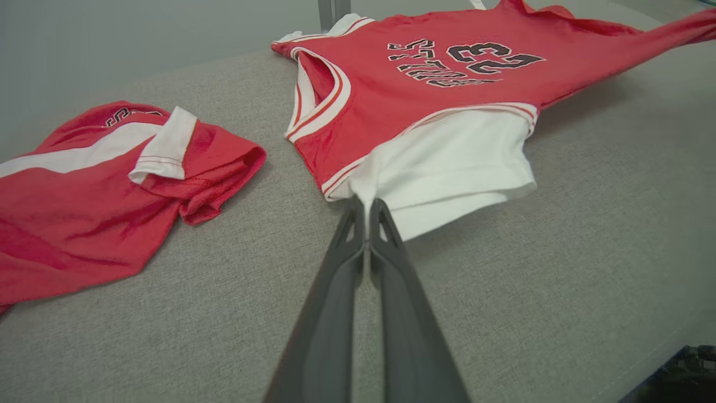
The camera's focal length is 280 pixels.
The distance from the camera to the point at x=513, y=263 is 200 mm.
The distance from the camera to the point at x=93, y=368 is 160 mm.
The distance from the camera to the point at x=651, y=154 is 258 mm.
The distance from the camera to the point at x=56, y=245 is 177 mm.
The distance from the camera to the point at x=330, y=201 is 218 mm.
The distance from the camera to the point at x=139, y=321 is 174 mm.
